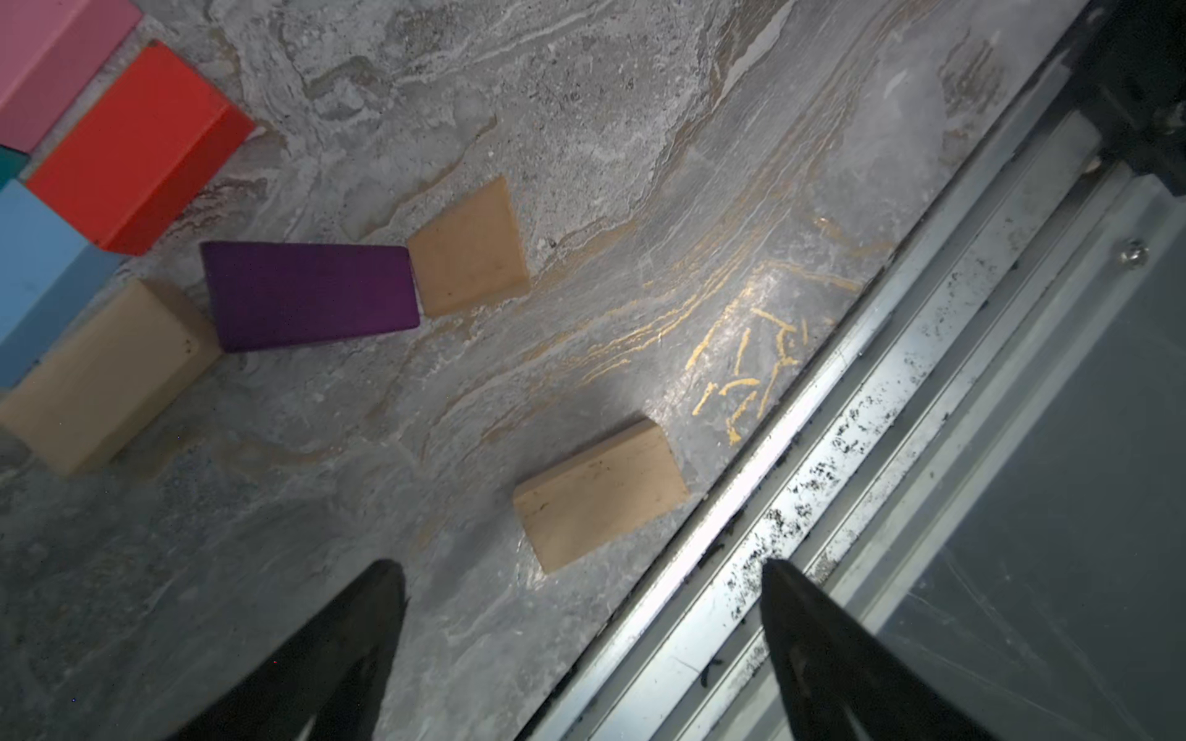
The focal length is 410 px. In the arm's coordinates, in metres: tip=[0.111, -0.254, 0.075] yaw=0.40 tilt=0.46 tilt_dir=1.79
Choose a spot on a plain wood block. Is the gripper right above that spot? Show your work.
Plain wood block: at (601, 493)
Spot straight below the gripper: (570, 498)
Gap right in the picture: about 0.010 m
Gap up in the picture: about 0.001 m
Picture right, in the arm's axes = (cos(yaw), sin(yaw)) = (cos(0.40), sin(0.40)) = (0.921, 0.389)
Picture up, in the arm's axes = (-sin(yaw), cos(yaw)) = (-0.389, 0.921)
Move = gap right * picture right + gap up * picture up = 0.010 * (0.921, 0.389) + 0.001 * (-0.389, 0.921) = (0.009, 0.005) m
Goal = tip + move = (0.111, -0.254) + (0.009, 0.005) = (0.120, -0.249) m
Length of the move = sqrt(0.009^2 + 0.005^2) = 0.010 m
Lined up (within 0.02 m)? 0.010 < 0.02, so yes
